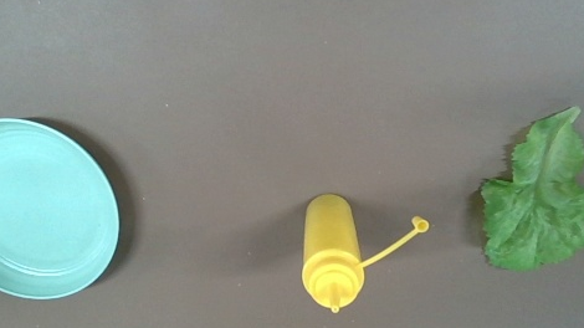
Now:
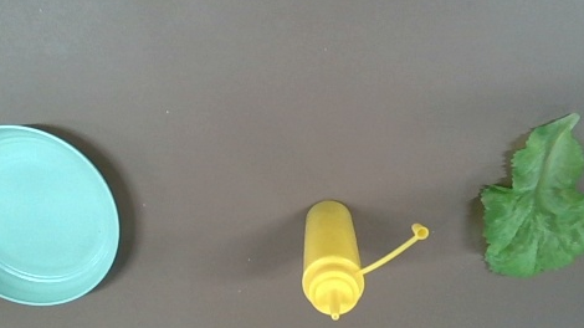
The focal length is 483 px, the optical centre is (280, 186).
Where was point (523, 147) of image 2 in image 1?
[524, 140]
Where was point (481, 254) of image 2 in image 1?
[481, 247]
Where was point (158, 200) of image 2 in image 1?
[158, 194]
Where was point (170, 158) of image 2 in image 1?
[170, 151]
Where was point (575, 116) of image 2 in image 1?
[576, 109]
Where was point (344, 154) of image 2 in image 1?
[344, 148]
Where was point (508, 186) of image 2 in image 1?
[509, 180]
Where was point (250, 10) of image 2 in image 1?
[250, 2]
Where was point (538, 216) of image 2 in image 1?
[538, 210]
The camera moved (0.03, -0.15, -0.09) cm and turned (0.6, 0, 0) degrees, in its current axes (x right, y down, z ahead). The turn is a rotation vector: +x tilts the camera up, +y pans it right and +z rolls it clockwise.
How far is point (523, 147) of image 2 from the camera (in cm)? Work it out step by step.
Match in image 1: (524, 140)
Lens distortion: small
Without the rotation = (524, 140) rotated by (-0.6, 0, 0) degrees = (524, 145)
Parallax in y = 145 - 147 = -2 px, too small to triangulate
Depth ≈ 46.8 cm
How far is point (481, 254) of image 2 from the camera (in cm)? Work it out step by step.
Match in image 1: (481, 247)
Lens distortion: small
Without the rotation = (481, 247) rotated by (-0.6, 0, 0) degrees = (481, 252)
Parallax in y = 252 - 254 = -2 px, too small to triangulate
Depth ≈ 50.4 cm
